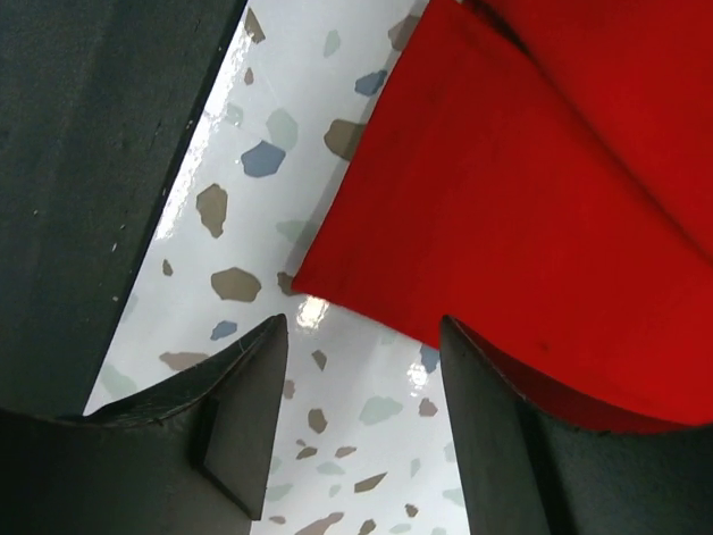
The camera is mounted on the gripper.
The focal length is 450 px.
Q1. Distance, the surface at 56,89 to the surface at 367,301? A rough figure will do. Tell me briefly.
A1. 13 cm or so.

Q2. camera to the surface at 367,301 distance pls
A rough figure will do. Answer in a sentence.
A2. The surface at 367,301 sits about 18 cm away.

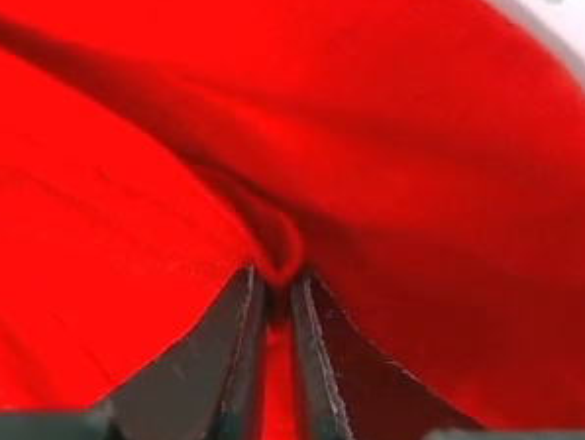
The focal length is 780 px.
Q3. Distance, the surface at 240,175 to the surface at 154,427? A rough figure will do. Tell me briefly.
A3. 8 cm or so.

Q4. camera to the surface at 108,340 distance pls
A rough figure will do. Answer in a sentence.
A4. The surface at 108,340 sits about 20 cm away.

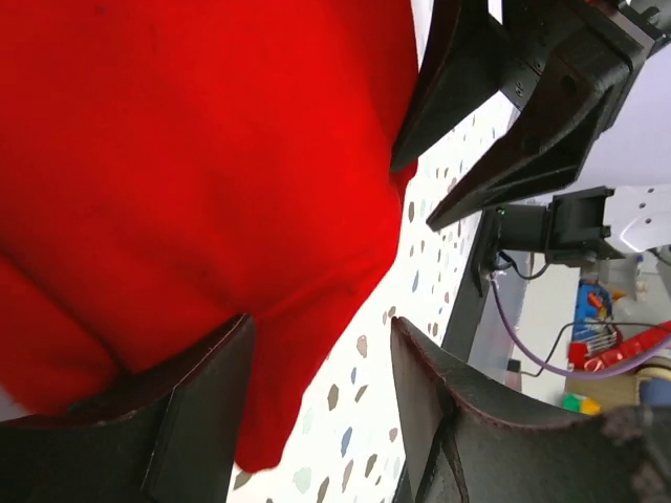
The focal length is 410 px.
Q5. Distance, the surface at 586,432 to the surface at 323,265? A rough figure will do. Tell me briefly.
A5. 15 cm or so.

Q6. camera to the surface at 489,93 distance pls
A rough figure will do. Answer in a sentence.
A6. The surface at 489,93 sits about 24 cm away.

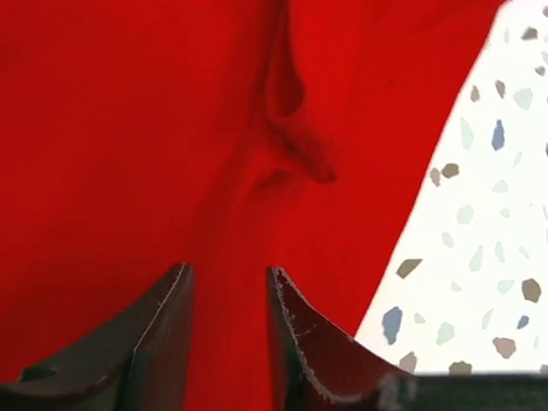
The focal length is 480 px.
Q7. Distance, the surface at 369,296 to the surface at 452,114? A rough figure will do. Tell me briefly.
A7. 12 cm or so.

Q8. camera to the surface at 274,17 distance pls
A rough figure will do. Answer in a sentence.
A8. The surface at 274,17 sits about 21 cm away.

